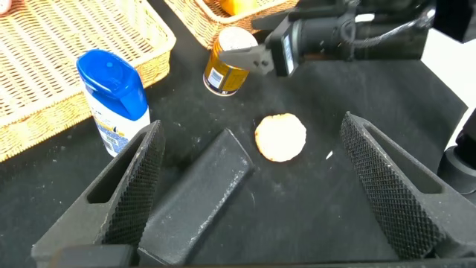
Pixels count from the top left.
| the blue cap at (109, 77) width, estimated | 3.6 cm. |
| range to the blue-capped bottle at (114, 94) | 17.5 cm. |
